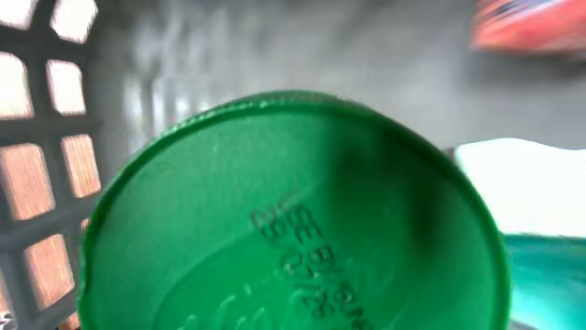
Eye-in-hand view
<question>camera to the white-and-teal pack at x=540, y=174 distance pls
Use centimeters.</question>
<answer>around 13 cm</answer>
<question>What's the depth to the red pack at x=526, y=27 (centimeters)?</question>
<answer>around 10 cm</answer>
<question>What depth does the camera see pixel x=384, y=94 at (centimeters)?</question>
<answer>around 13 cm</answer>
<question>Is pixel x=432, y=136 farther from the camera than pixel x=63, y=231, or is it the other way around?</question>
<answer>pixel x=432, y=136</answer>
